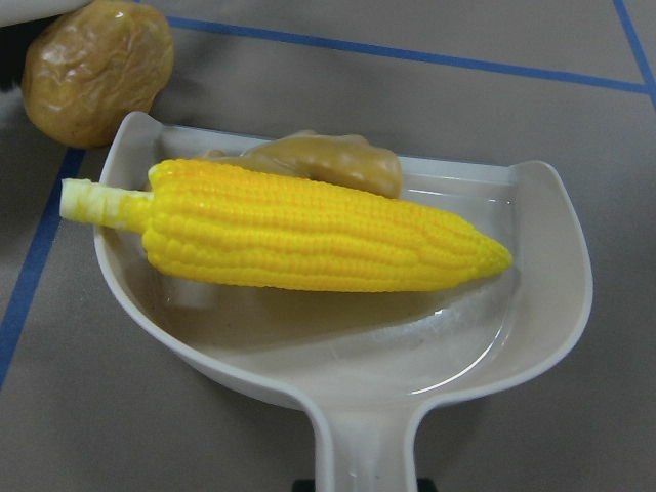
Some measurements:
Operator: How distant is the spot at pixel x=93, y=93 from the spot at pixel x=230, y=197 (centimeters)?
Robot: 11.9 centimeters
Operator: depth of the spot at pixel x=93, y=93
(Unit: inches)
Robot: 9.7 inches
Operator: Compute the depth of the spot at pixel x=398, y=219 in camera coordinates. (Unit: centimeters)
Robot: 21.2 centimeters
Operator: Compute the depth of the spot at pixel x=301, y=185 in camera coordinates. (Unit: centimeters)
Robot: 20.3 centimeters
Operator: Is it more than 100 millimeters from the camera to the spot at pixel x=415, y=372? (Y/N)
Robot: Y
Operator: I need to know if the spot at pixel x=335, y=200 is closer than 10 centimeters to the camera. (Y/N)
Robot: N
